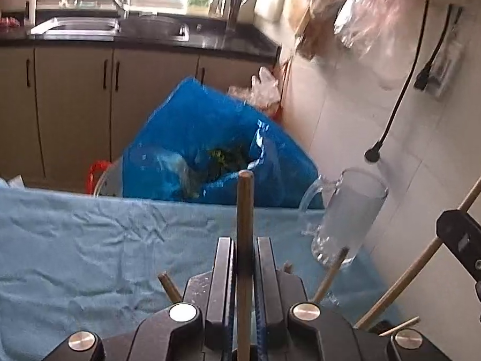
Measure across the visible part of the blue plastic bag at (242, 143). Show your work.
Physical size ≈ 39.9 cm
Opposite edges: (137, 136), (300, 148)
Size in the image = √((300 - 137)² + (148 - 136)²) = 163 px
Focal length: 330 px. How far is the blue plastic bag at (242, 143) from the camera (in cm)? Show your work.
Distance = focal length · physical size / size in the image = 330 · 39.9 / 163 = 80.8 cm
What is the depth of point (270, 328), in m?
0.07
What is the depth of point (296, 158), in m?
0.80
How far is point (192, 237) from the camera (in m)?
0.51
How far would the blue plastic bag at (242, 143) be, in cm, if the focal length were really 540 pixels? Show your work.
Distance = focal length · physical size / size in the image = 540 · 39.9 / 163 = 132.2 cm
